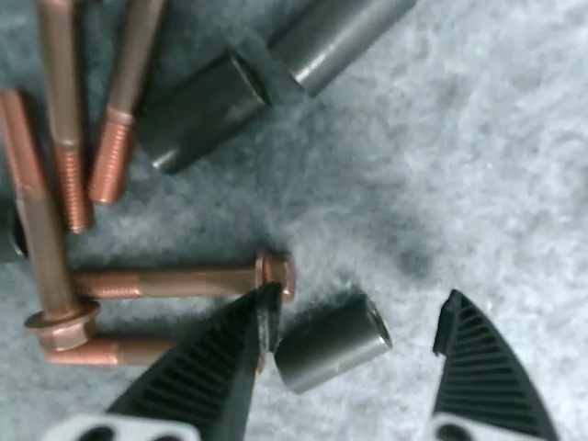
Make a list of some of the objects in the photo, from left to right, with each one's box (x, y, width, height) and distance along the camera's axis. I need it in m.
- copper flange bolt: [0, 90, 99, 261]; 0.125 m
- dark metal cylinder: [0, 200, 28, 64]; 0.119 m
- copper flange bolt: [38, 0, 55, 233]; 0.100 m
- copper flange bolt: [45, 338, 221, 38]; 0.133 m
- copper flange bolt: [74, 252, 222, 49]; 0.122 m
- copper flange bolt: [88, 0, 80, 204]; 0.100 m
- dark metal cylinder: [135, 53, 134, 121]; 0.099 m
- dark metal cylinder: [269, 0, 147, 96]; 0.091 m
- dark metal cylinder: [275, 297, 117, 97]; 0.124 m

